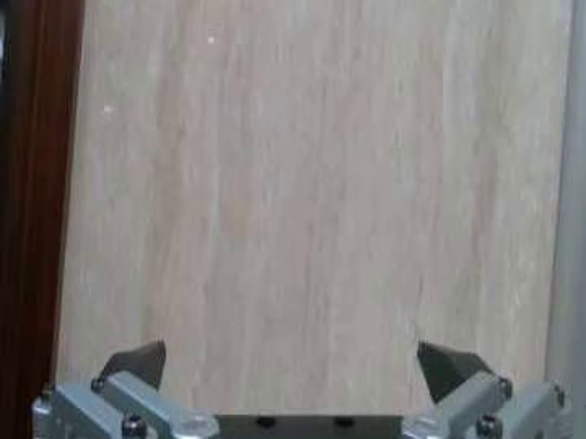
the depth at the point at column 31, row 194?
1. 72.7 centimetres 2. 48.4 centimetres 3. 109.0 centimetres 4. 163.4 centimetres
2
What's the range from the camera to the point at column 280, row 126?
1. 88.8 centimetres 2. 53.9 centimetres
2
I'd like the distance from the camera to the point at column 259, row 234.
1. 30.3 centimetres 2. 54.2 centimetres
2
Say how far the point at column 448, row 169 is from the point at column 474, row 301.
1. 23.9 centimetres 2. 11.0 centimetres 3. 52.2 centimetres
2
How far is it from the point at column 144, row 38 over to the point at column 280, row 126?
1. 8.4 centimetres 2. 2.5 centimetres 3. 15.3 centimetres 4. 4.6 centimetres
3
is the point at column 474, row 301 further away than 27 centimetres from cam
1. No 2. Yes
2
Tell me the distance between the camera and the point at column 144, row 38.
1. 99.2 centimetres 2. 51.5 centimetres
2
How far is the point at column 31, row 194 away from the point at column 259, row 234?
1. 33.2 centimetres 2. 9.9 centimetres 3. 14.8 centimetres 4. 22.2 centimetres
4
